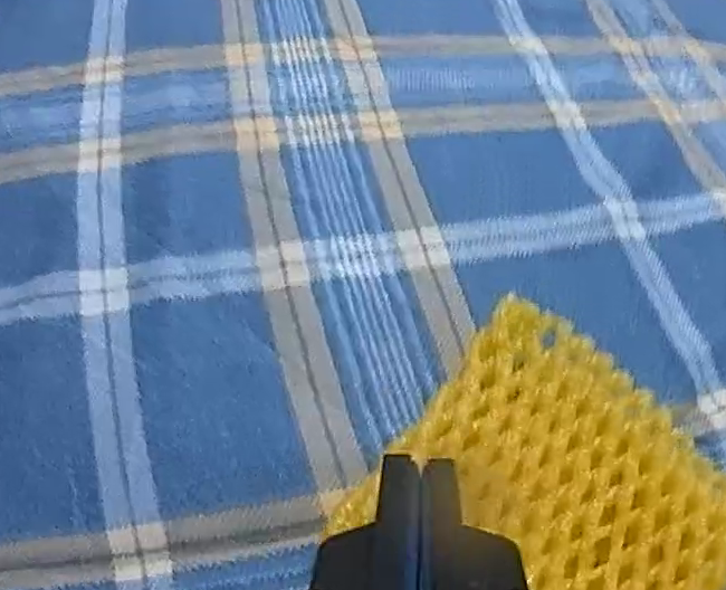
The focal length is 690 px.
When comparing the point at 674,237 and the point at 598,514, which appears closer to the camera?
the point at 598,514

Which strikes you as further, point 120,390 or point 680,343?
point 680,343

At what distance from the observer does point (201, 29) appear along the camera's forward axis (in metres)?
0.225

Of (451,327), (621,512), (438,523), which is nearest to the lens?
(438,523)

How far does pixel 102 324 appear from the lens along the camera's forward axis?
16.2 cm

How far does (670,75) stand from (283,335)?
19.3cm

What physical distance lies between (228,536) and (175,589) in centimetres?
1.7

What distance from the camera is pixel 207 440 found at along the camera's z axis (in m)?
0.151

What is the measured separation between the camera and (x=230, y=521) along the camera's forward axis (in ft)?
0.465

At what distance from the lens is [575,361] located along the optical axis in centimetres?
14.5

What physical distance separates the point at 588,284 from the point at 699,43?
0.536 ft

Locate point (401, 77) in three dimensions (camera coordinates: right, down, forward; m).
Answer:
(0.012, -0.073, 0.223)

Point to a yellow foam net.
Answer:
[583, 489]

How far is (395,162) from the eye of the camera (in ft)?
0.663

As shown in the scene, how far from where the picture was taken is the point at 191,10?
23.0cm

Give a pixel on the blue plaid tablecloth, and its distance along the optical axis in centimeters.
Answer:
[101,232], 17.6 centimeters

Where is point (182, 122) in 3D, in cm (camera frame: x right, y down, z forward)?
(-5.5, -5.2, 20.0)

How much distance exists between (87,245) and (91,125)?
1.78 inches

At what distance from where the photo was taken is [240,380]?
0.524ft
